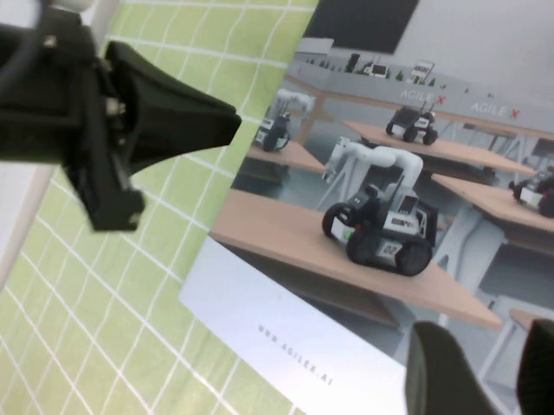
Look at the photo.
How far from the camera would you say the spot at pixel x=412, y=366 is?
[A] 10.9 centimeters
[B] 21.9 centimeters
A
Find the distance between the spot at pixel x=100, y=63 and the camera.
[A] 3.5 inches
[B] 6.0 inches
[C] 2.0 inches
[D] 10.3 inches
D
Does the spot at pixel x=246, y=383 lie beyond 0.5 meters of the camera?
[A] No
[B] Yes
A
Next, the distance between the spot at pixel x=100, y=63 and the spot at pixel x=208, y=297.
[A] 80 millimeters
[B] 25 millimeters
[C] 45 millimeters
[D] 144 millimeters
D
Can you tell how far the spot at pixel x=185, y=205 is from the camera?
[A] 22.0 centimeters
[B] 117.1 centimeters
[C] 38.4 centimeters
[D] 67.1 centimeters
C
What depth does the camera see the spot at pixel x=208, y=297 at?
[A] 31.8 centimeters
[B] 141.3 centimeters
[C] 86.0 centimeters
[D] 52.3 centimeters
A
